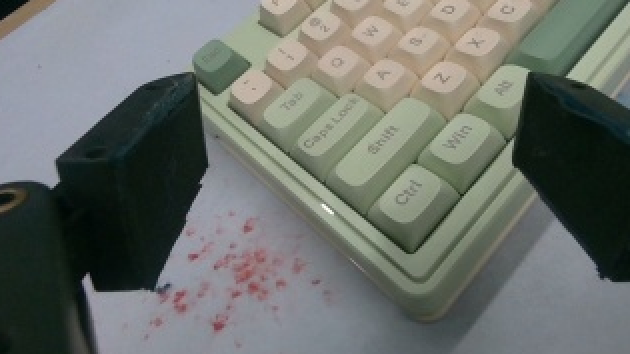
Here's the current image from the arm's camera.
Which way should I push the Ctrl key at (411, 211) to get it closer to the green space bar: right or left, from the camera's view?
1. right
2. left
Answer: 1.
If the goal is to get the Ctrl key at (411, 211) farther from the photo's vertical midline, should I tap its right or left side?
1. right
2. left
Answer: 2.
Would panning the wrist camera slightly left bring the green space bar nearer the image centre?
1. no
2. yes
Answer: 1.
